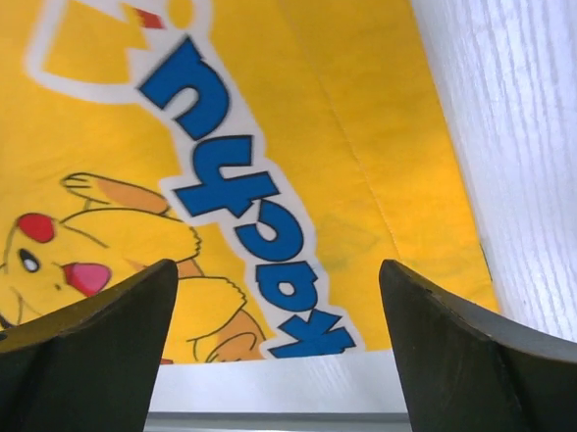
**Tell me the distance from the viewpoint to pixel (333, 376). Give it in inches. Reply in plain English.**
Pixel (333, 376) is at a depth of 12.2 in.

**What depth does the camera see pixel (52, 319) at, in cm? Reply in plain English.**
The z-distance from the camera to pixel (52, 319) is 8.6 cm.

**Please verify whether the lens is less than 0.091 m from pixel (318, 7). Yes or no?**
No.

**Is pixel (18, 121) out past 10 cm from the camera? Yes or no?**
Yes.

